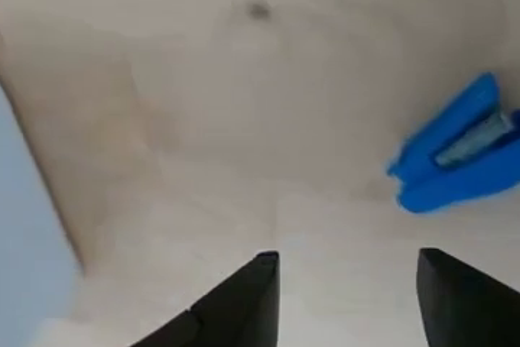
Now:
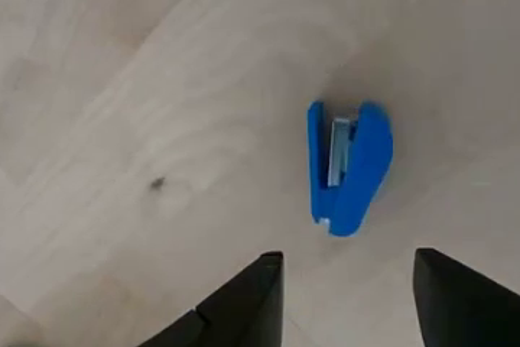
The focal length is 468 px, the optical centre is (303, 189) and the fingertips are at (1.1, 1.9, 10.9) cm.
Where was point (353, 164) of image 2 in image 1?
[482, 166]
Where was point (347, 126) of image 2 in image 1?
[503, 129]
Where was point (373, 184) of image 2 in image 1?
[482, 190]
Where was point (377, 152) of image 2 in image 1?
[512, 173]
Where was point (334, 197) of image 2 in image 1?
[433, 175]
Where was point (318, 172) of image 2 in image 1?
[439, 145]
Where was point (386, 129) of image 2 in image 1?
out of view
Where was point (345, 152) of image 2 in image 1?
[480, 147]
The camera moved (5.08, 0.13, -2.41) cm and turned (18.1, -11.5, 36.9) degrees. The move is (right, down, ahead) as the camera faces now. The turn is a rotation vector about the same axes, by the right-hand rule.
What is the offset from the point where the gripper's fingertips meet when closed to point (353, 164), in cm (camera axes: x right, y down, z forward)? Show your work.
Match in image 1: (482, 166)
Lens distortion: small
Without the rotation = (482, 166) rotated by (-18.1, 11.5, -36.9) degrees = (584, 165)
Disparity in x = 584 − 353 = 231 px
Pixels from centre = 584 − 303 = 281 px
Depth = (focal length × move right − pixels from centre × move ahead) ÷ disparity = (468 × 5.08 − 281 × (-2.41)) ÷ 231 = (2377.44 − (-677.21)) ÷ 231 = 3054.65 ÷ 231 = 13.2 cm
Right of the camera = (x − centre x) × depth ÷ focal length = (353 − 303) × 13.2 ÷ 468 = 1.4 cm
Down from the camera = (y − centre y) × depth ÷ focal length = (164 − 189) × 13.2 ÷ 468 = -0.7 cm
Offset = (right, down, depth) − fingertips = (1.4, -0.7, 13.2) − (1.1, 1.9, 10.9) = (0.3, -2.6, 2.3) cm
Is that point where the fingertips would close? no
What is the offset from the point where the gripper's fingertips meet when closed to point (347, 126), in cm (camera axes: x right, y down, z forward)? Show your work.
Match in image 1: (503, 129)
Lens distortion: small
Without the rotation = (503, 129) rotated by (-18.1, 11.5, -36.9) degrees = (573, 122)
Disparity in x = 573 − 347 = 226 px
Pixels from centre = 573 − 303 = 270 px
Depth = (focal length × move right − pixels from centre × move ahead) ÷ disparity = (468 × 5.08 − 270 × (-2.41)) ÷ 226 = (2377.44 − (-650.7)) ÷ 226 = 3028.14 ÷ 226 = 13.4 cm
Right of the camera = (x − centre x) × depth ÷ focal length = (347 − 303) × 13.4 ÷ 468 = 1.3 cm
Down from the camera = (y − centre y) × depth ÷ focal length = (126 − 189) × 13.4 ÷ 468 = -1.8 cm
Offset = (right, down, depth) − fingertips = (1.3, -1.8, 13.4) − (1.1, 1.9, 10.9) = (0.2, -3.7, 2.5) cm
Is that point where the fingertips would close? no
